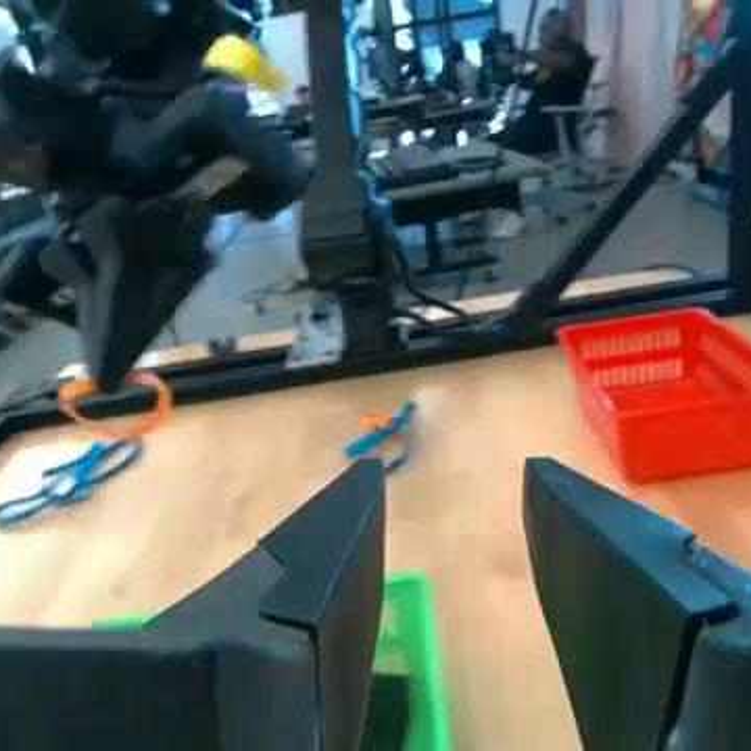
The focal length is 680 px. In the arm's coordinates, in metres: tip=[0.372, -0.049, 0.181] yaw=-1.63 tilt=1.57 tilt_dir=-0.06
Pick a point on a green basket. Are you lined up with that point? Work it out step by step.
Green basket: pixel (403, 597)
Spot straight below the gripper: below the picture
Offset right in the picture ≈ -0.030 m
Offset up in the picture ≈ 0.142 m
Picture right, in the arm's axes = (cos(yaw), sin(yaw)) = (cos(-1.63), sin(-1.63)) = (-0.059, -0.998)
Picture up, in the arm's axes = (-sin(yaw), cos(yaw)) = (0.998, -0.059)
Move = offset right * picture right + offset up * picture up = -0.030 * (-0.059, -0.998) + 0.142 * (0.998, -0.059) = (0.143, 0.022) m
Goal = tip + move = (0.372, -0.049) + (0.143, 0.022) = (0.515, -0.027) m
Distance to move = sqrt(0.143^2 + 0.022^2) = 0.145 m
Lined up (within 0.02 m)? 0.145 >= 0.02, so no
